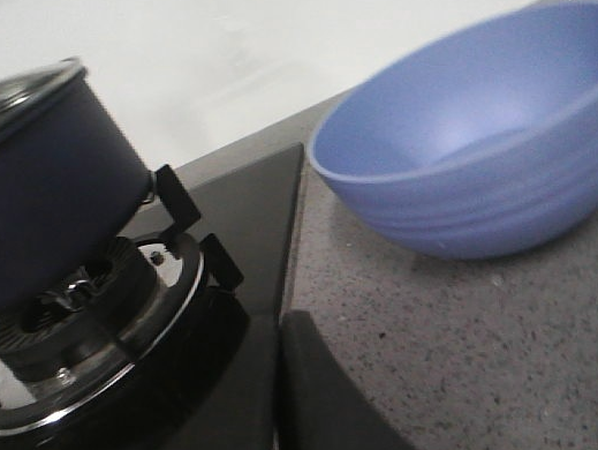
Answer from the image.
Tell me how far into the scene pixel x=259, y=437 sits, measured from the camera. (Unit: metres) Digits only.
0.073

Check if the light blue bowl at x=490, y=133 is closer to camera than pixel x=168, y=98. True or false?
True.

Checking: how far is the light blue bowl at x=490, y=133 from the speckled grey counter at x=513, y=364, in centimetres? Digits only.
15.3

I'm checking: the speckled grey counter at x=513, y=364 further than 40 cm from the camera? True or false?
False.

